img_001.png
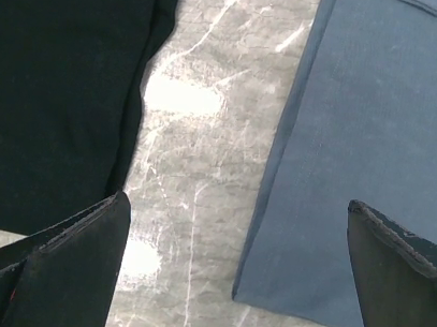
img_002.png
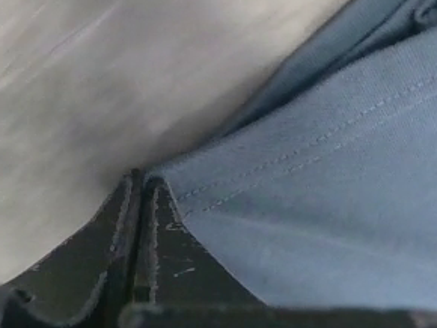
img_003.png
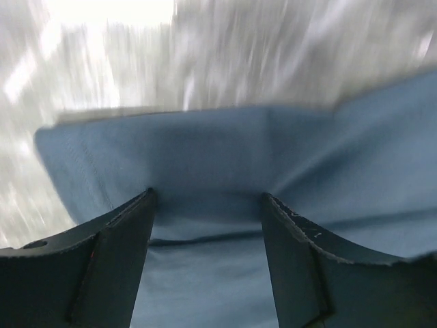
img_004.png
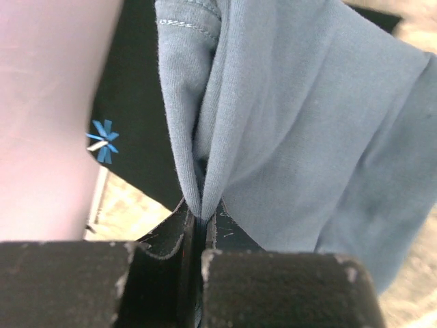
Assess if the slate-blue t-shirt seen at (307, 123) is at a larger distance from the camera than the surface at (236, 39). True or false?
True.
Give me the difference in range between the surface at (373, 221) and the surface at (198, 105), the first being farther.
10.4 cm.
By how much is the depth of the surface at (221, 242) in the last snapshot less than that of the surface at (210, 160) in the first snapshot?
20.6 cm.
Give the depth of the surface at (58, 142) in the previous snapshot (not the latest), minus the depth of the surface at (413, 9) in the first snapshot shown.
-14.6 cm.
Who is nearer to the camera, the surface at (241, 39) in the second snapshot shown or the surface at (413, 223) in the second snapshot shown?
The surface at (241, 39) in the second snapshot shown.
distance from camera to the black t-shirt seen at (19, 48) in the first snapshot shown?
25.3 cm.
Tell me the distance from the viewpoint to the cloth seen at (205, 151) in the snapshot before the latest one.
13.8 cm.
